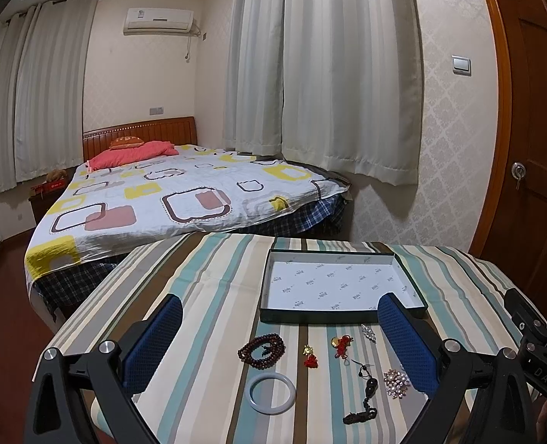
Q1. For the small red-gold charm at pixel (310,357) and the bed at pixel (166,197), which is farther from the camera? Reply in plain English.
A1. That would be the bed.

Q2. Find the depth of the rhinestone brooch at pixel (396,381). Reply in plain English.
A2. 26.5 cm, roughly.

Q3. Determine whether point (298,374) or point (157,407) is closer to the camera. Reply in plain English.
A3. Point (157,407), by the look of it.

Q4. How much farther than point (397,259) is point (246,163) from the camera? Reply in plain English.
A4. The gap is 95.2 cm.

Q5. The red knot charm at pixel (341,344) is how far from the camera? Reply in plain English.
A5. Somewhere near 34.0 cm.

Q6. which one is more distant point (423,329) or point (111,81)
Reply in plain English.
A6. It's point (111,81).

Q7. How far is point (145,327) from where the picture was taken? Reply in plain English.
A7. Roughly 7.9 cm from the viewpoint.

